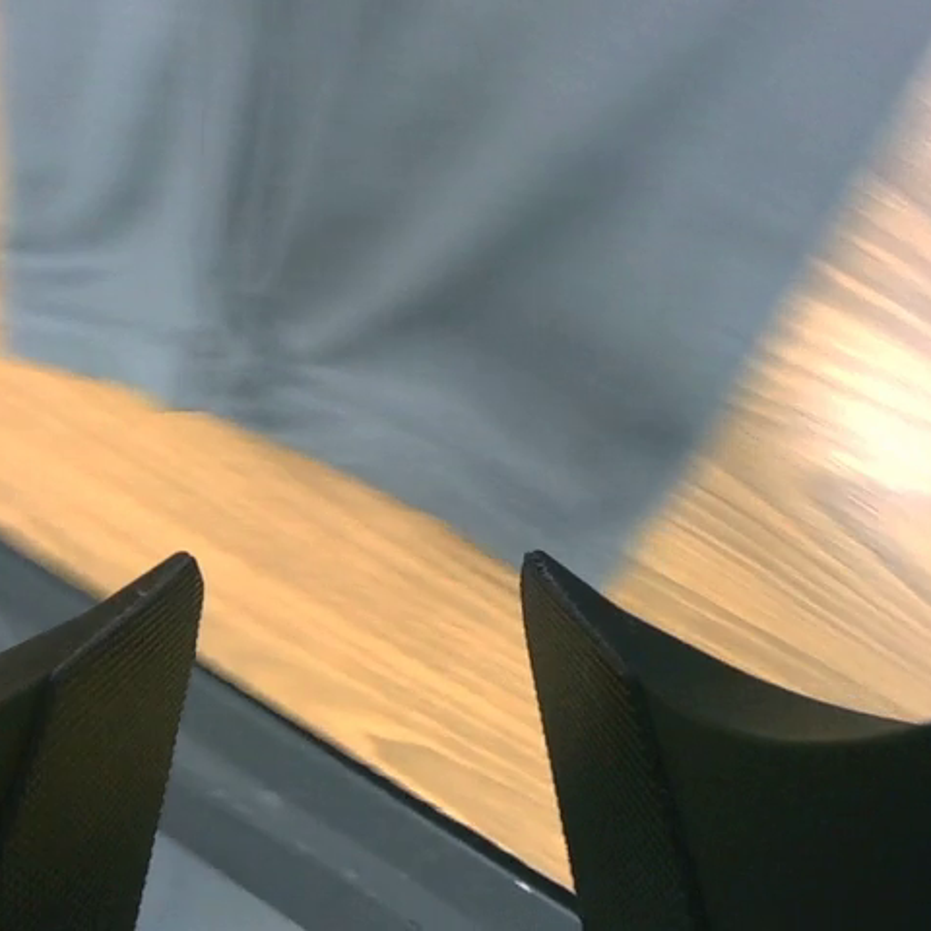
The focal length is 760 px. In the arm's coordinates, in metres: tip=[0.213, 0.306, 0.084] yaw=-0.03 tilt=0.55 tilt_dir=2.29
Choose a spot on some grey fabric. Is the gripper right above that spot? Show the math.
Grey fabric: at (470, 247)
Spot straight below the gripper: (463, 431)
Gap right in the picture ≈ 0.000 m
Gap up in the picture ≈ 0.050 m
Picture right, in the arm's axes = (cos(yaw), sin(yaw)) = (cos(-0.03), sin(-0.03)) = (1.000, -0.030)
Picture up, in the arm's axes = (-sin(yaw), cos(yaw)) = (0.030, 1.000)
Move = gap right · picture right + gap up · picture up = 0.000 · (1.000, -0.030) + 0.050 · (0.030, 1.000) = (0.002, 0.050) m
Goal = tip + move = (0.213, 0.306) + (0.002, 0.050) = (0.215, 0.356) m
Distance to move = √(0.002² + 0.050²) = 0.050 m
Lined up (within 0.02 m)? 0.050 ≥ 0.02, so no
